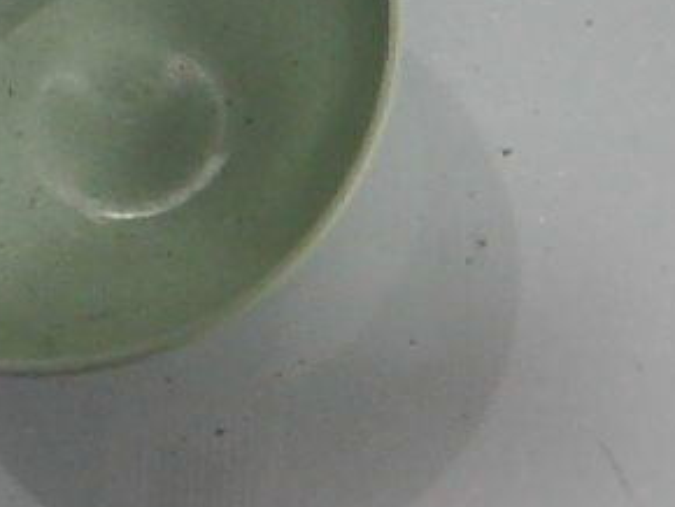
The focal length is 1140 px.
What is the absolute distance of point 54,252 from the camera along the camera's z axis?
0.28m

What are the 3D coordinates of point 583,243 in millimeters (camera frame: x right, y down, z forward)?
(59, -3, 272)

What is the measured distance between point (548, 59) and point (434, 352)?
0.256 feet

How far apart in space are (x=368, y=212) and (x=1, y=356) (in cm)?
9.7

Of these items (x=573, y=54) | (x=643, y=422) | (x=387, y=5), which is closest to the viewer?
(x=387, y=5)

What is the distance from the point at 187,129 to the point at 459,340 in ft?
0.28

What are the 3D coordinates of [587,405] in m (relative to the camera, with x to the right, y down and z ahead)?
(0.059, 0.036, 0.264)

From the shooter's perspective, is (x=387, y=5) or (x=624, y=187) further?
(x=624, y=187)

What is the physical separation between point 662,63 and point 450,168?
58 millimetres

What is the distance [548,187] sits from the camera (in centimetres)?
27.6

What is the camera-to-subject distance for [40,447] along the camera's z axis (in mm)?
275

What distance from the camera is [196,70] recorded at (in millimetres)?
291

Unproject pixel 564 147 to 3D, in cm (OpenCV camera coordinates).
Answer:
(5.5, -2.6, 27.8)

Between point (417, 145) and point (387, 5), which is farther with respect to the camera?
point (417, 145)

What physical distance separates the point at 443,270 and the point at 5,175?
0.356 ft

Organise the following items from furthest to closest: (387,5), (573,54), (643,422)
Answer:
1. (573,54)
2. (643,422)
3. (387,5)

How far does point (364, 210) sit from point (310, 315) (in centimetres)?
2.9

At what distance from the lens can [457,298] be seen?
273 mm

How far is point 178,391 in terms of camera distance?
275 mm

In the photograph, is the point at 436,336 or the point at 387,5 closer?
the point at 387,5

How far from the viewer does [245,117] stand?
0.932 feet

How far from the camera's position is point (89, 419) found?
27.5 centimetres

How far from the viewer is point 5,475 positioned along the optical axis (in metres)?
0.27
